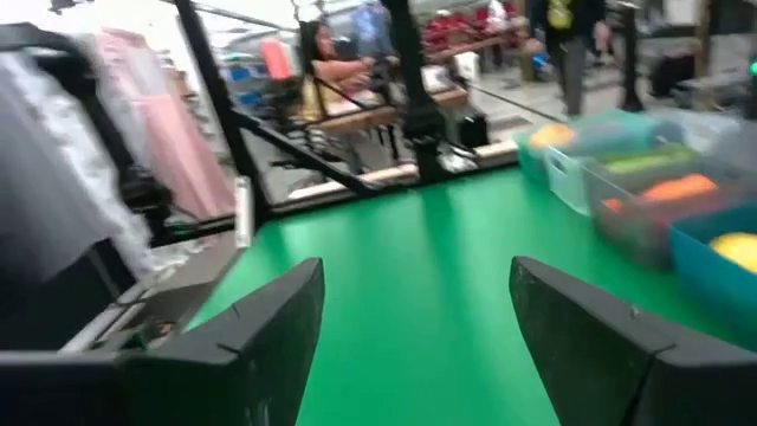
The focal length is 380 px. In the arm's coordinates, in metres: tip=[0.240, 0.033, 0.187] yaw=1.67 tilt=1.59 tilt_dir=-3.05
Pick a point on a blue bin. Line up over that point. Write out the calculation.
Blue bin: at (718, 283)
Going straight down, the gripper lands: below the image
Gap right in the image ≈ 0.218 m
Gap up in the image ≈ 0.158 m
Image right, in the arm's axes = (cos(yaw), sin(yaw)) = (cos(1.67), sin(1.67)) = (-0.099, 0.995)
Image up, in the arm's axes = (-sin(yaw), cos(yaw)) = (-0.995, -0.099)
Move = gap right · image right + gap up · image up = 0.218 · (-0.099, 0.995) + 0.158 · (-0.995, -0.099) = (-0.179, 0.201) m
Target = tip + move = (0.240, 0.033) + (-0.179, 0.201) = (0.061, 0.234) m
Distance to move = √((-0.179)² + 0.201²) = 0.269 m
Already lined up (within 0.02 m)? 0.269 ≥ 0.02, so no
